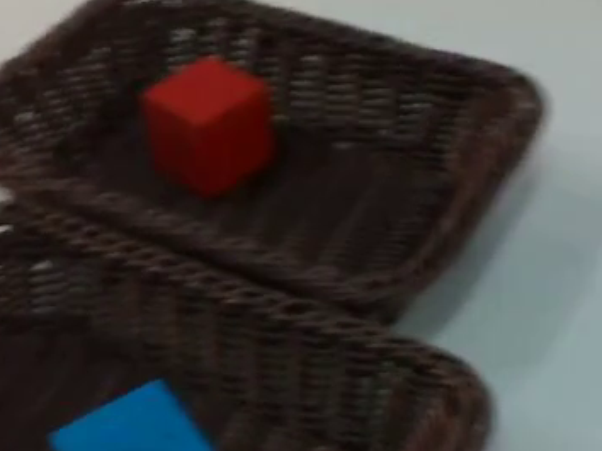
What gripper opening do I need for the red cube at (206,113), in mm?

70 millimeters

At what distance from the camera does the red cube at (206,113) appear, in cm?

55.6 centimeters

